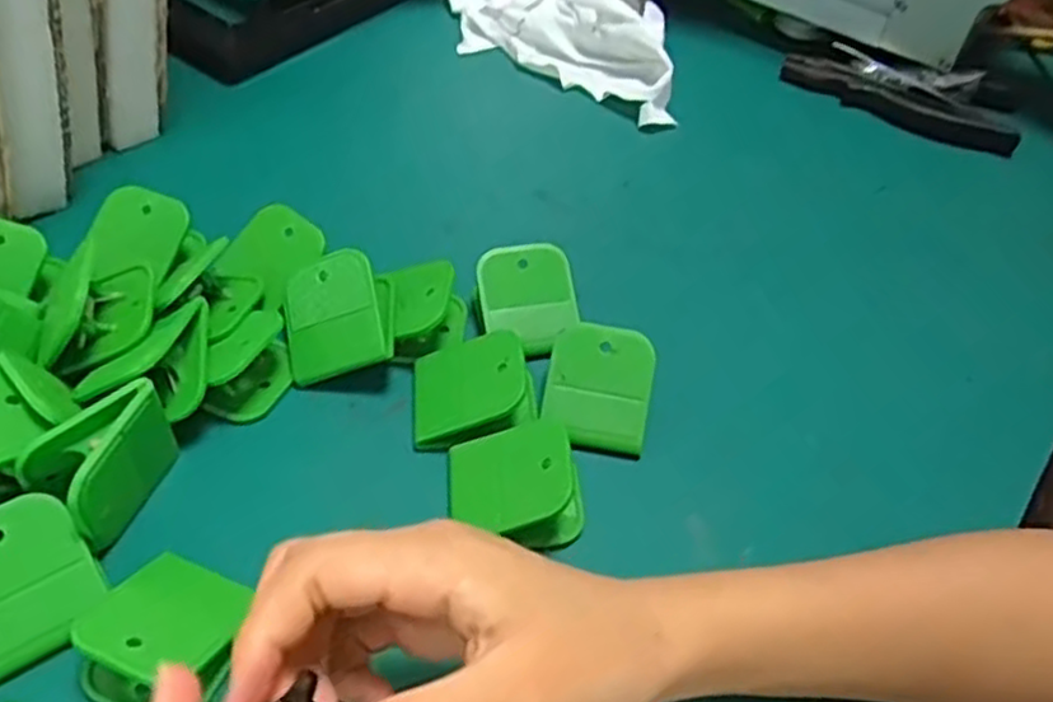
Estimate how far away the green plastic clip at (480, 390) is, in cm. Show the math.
Opposite edges: (412, 415), (530, 377)
Real span ≈ 5.6 cm
Apparent span = √((530 - 412)² + (415 - 377)²) = 124 px
Focal length ≈ 850 px
Depth = focal length · real span / apparent span = 850 · 5.6 / 124 = 38.4 cm
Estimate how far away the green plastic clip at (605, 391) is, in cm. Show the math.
Opposite edges: (608, 325), (587, 449)
Real span ≈ 5.7 cm
Apparent span = √((608 - 587)² + (449 - 325)²) = 126 px
Depth = focal length · real span / apparent span = 850 · 5.7 / 126 = 38.5 cm
